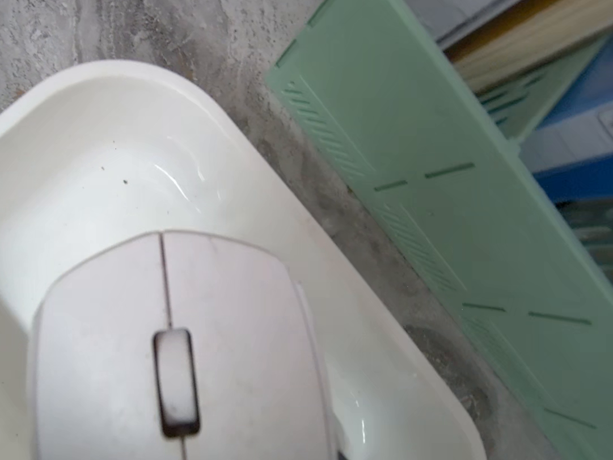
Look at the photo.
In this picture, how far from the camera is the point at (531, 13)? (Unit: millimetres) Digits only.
190
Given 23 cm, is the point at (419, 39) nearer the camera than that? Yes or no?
yes
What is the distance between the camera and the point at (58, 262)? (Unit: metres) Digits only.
0.164
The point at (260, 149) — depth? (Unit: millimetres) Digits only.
219
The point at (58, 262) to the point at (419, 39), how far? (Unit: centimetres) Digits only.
17.4
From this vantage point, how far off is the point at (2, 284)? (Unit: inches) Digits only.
6.0
